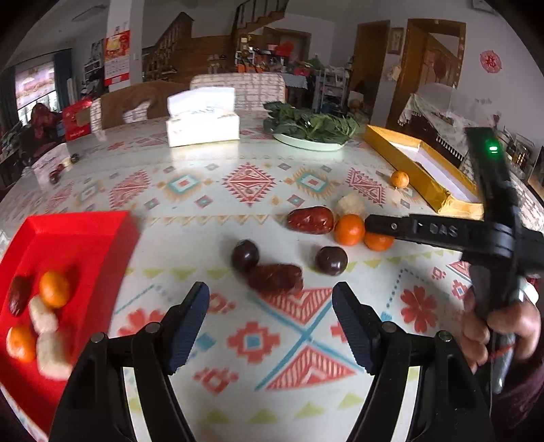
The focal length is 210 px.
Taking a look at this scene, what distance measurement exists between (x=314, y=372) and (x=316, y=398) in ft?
0.067

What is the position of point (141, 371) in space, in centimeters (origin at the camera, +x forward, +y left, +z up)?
(4.7, 4.2, -4.7)

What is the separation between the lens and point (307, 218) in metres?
0.201

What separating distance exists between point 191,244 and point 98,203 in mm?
186

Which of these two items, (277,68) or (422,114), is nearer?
(422,114)

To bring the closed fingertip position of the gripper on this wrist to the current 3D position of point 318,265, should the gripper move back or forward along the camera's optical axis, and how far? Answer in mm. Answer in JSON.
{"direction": "forward", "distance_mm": 50}

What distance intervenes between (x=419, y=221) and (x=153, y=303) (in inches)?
8.35

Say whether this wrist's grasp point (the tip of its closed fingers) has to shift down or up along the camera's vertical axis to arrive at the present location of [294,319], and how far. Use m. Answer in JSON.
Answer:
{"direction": "down", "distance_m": 0.035}

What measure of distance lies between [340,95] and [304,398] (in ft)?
13.904

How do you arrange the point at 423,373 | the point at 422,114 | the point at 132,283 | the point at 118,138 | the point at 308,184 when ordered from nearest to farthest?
the point at 423,373 < the point at 132,283 < the point at 308,184 < the point at 118,138 < the point at 422,114

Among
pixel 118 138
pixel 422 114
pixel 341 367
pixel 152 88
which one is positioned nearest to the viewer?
pixel 341 367

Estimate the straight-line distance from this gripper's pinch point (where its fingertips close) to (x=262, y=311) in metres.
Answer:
0.038

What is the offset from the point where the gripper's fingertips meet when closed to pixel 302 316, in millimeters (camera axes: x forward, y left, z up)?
(23, -25, -34)

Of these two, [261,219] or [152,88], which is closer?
[261,219]

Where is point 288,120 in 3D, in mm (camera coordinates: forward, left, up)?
(377, -34, 217)

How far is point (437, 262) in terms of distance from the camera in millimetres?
201

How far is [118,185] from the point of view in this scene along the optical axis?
0.261 metres

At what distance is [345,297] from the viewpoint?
0.094 metres

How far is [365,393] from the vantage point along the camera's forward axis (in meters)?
0.106

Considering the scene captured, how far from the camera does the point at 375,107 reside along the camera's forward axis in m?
2.476

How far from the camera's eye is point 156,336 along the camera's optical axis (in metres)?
0.065

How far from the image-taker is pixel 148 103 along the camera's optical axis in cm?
64.3

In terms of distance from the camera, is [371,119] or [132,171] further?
[371,119]

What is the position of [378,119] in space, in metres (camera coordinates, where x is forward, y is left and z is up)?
(2.477, -1.573, 1.613)

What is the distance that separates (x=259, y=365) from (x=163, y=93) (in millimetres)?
953

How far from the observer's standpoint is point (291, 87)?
2.474m

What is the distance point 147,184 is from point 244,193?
0.151 meters
